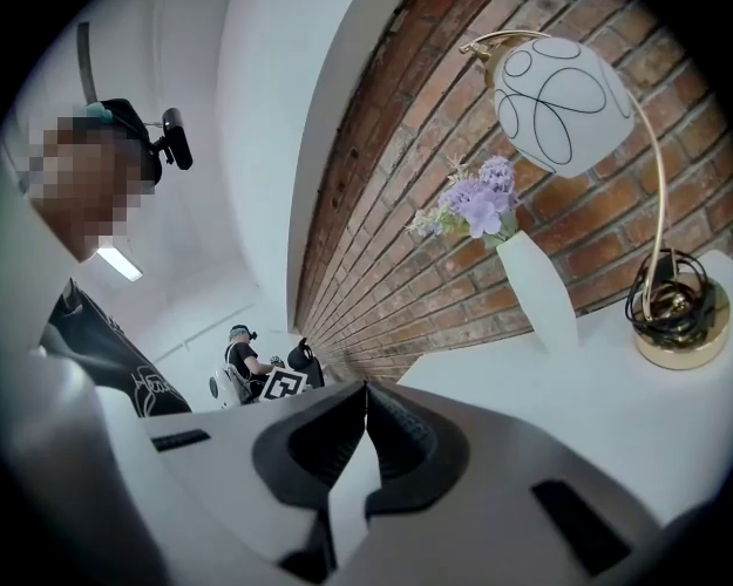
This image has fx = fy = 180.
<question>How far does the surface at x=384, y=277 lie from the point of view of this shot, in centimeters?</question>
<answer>about 58.8 centimeters</answer>
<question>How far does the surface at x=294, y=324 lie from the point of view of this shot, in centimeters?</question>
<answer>about 245.6 centimeters</answer>
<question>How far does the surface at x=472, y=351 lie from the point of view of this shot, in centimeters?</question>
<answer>about 42.2 centimeters</answer>
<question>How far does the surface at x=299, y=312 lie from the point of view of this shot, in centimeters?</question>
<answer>about 184.8 centimeters</answer>
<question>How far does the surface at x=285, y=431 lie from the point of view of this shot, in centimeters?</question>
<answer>about 5.3 centimeters</answer>
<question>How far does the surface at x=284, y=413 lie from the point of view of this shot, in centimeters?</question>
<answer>about 6.4 centimeters</answer>
